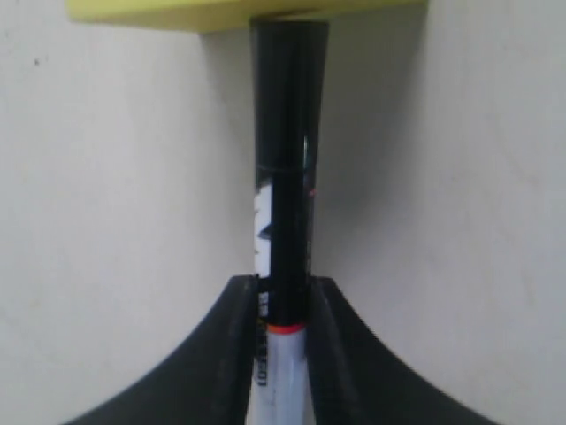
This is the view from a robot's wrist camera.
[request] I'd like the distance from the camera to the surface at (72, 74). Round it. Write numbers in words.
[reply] twelve centimetres
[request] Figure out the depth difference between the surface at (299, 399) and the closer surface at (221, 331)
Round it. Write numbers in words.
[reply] three centimetres
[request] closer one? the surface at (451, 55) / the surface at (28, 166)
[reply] the surface at (451, 55)
